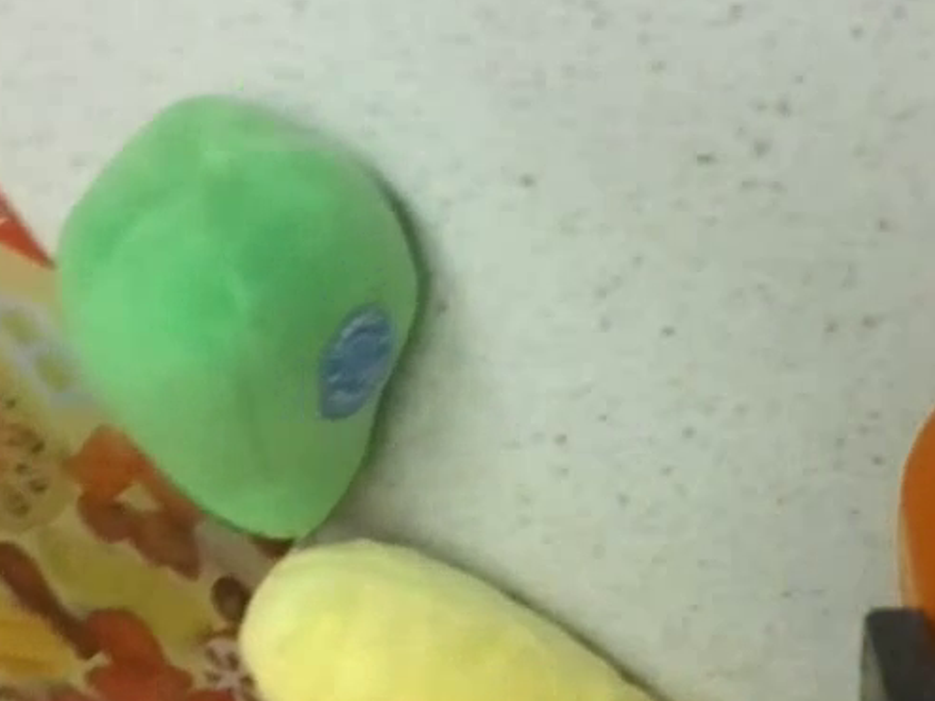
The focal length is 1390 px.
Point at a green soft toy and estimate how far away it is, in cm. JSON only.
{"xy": [235, 261], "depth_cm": 23.3}
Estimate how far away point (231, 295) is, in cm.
23.4
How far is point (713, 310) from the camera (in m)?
0.255
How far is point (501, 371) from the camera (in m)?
0.282
